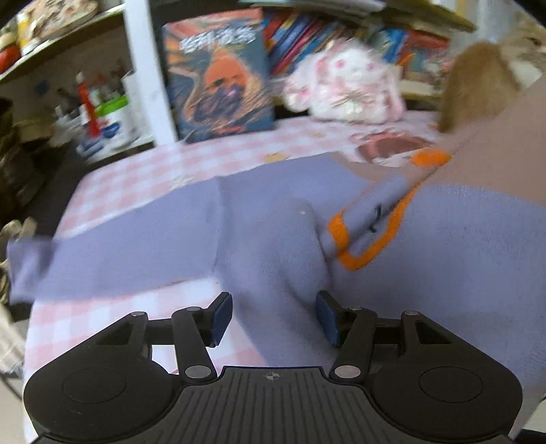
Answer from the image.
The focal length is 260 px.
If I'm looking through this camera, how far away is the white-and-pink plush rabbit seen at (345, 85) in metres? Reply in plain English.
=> I'd say 0.400 meters.
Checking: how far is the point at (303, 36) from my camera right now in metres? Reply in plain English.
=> It's roughly 0.430 meters from the lens.
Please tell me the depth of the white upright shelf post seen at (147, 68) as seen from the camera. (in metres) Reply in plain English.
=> That's 0.321 meters.
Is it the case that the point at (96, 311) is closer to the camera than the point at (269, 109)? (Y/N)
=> Y
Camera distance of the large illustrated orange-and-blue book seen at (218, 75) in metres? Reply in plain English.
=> The large illustrated orange-and-blue book seen at (218, 75) sits about 0.358 meters away.
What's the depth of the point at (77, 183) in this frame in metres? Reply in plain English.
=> Looks like 0.365 meters.
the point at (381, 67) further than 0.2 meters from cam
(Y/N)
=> Y
